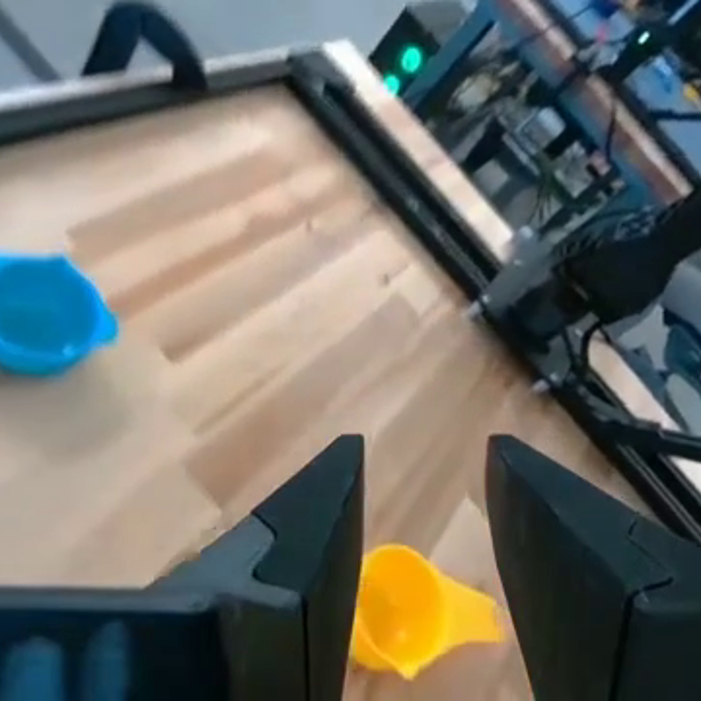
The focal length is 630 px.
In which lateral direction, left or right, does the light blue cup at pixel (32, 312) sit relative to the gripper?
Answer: left
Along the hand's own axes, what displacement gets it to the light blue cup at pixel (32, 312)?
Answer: 8.1 inches to the left; 1.7 inches down; 9.6 inches forward
